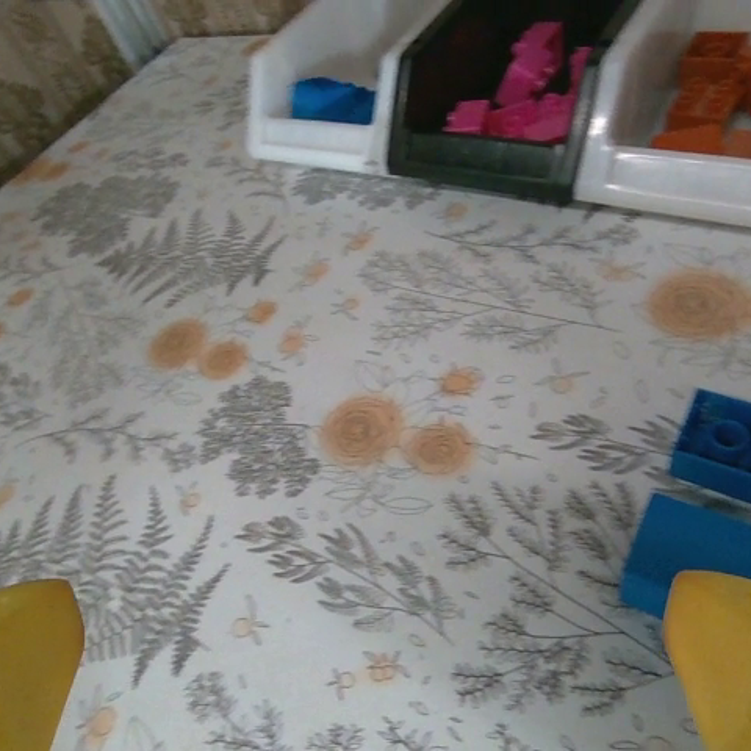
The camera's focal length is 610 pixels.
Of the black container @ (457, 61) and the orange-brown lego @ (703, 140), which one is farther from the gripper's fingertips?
the black container
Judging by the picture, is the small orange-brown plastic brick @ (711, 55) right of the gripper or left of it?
right
